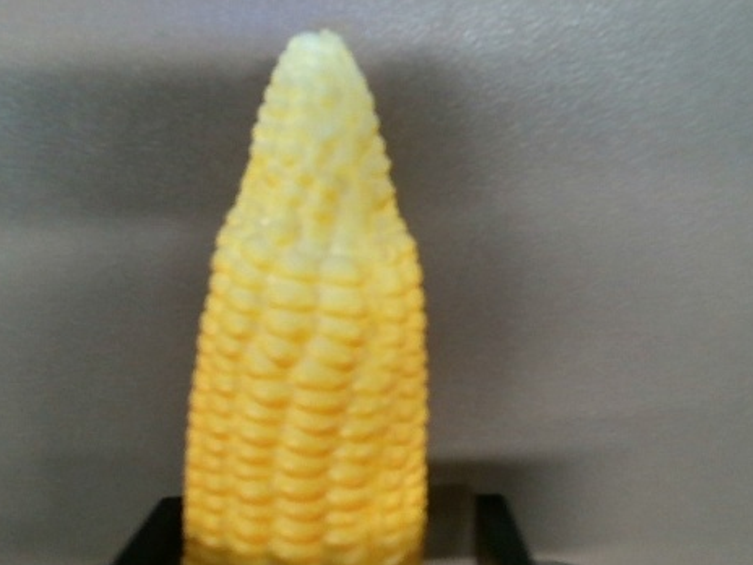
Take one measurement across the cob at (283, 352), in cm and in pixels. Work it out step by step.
True size ≈ 4.1 cm
Edge pixels: (197, 350), (426, 357)
Size in pixels = √((426 − 197)² + (357 − 350)²) = 229 px
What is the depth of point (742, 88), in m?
0.12
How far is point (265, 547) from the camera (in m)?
0.11
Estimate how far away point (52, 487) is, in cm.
15.0
